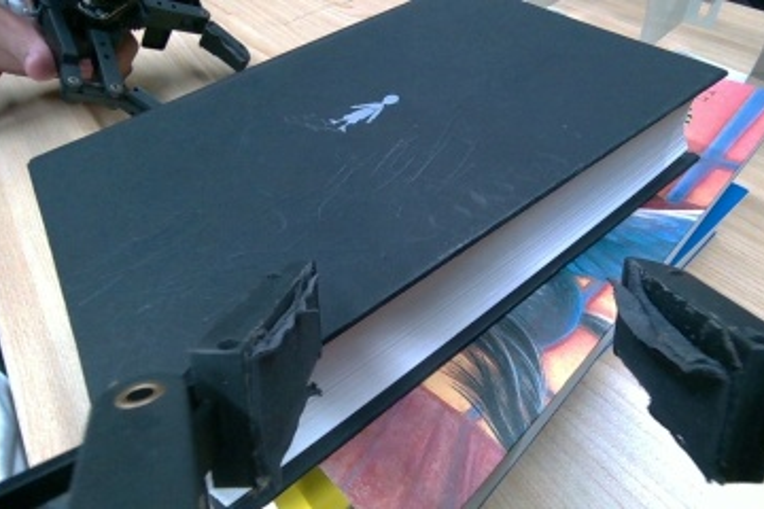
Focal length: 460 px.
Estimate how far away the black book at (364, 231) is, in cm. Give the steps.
Physical size ~ 21.0 cm
Endpoints: (79, 351), (701, 90)
Size in pixels = sqrt((701 - 79)**2 + (351 - 90)**2) = 675 px
Distance from the camera = focal length * physical size / size in pixels = 460 * 21.0 / 675 = 14.3 cm
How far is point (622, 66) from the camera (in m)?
0.184
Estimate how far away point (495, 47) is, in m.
0.202
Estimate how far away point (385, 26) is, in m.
0.223
